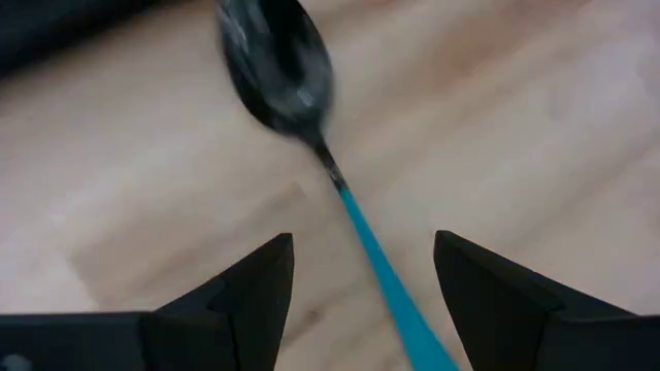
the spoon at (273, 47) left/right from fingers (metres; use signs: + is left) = 0.03
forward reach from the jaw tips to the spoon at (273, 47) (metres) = 0.05
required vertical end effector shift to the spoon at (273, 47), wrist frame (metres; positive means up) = 0.06
